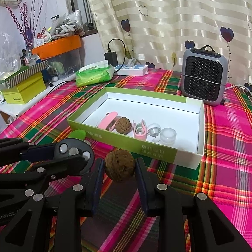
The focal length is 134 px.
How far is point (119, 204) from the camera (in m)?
0.15
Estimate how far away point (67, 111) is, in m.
0.34
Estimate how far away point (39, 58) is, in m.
0.56
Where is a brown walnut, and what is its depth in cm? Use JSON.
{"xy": [119, 164], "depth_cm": 10.8}
